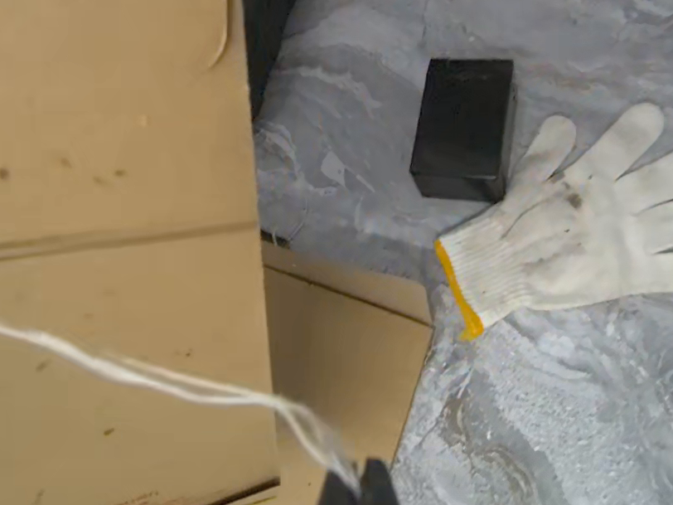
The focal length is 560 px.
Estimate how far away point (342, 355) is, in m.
0.433
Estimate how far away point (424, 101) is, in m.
0.457
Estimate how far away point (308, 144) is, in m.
0.531
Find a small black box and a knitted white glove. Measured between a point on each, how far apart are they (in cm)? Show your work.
Small black box: at (462, 124), depth ≈ 43.7 cm
Knitted white glove: at (599, 223), depth ≈ 41.3 cm
Gap in the image plane ≈ 12.1 cm
Depth gap = 43.7 - 41.3 = 2.4 cm
Straight-line distance = √(gap in the image plane² + depth gap²) = √(12.1² + 2.4²) = 12.3 cm
